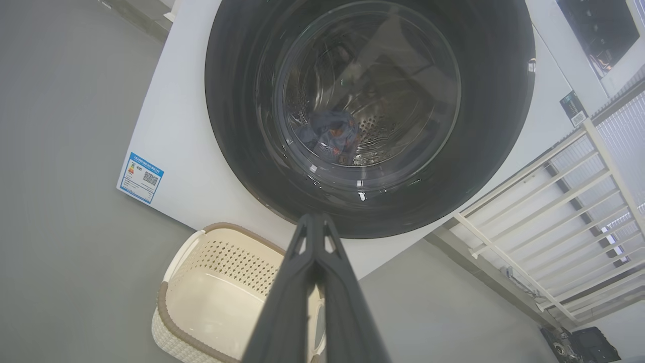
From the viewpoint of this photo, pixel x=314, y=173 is 0.466 metres away.
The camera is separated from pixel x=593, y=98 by 0.361 metres.
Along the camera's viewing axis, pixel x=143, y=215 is 0.511 metres out.
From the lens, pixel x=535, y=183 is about 1.172 metres away.
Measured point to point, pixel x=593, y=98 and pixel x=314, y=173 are 0.466 metres apart.
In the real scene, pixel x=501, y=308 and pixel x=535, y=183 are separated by 0.744 metres, point to point.
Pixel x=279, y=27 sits 0.325 metres from the camera.
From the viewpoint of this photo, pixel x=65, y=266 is 0.372 metres away.
